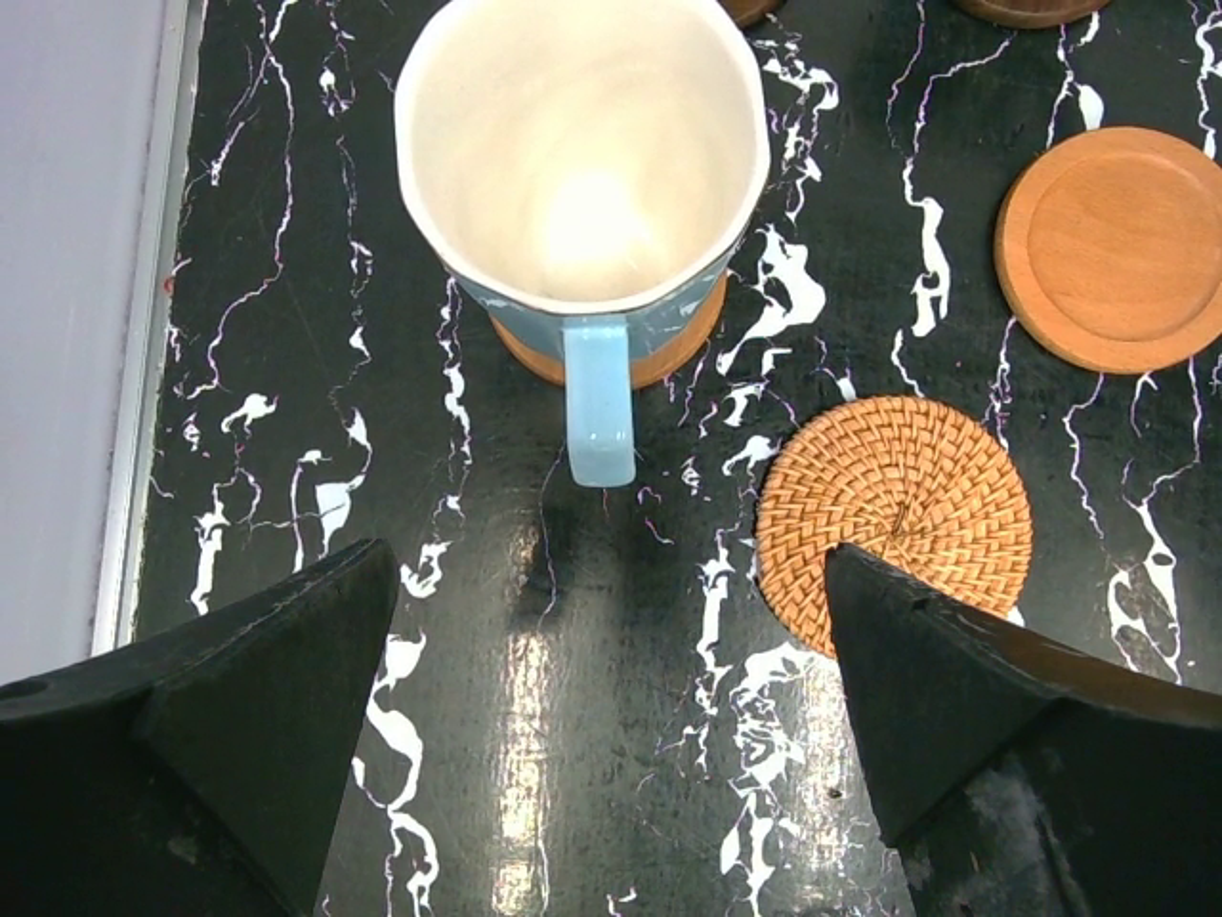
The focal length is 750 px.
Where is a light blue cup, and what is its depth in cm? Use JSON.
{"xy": [583, 138], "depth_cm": 23.1}
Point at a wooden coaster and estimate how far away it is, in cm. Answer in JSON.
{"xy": [1110, 228], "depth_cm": 26.7}
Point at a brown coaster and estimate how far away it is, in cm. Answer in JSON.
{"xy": [902, 478], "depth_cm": 26.4}
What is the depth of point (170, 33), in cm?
29.3
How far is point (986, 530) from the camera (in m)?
0.263
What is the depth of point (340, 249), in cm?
28.4
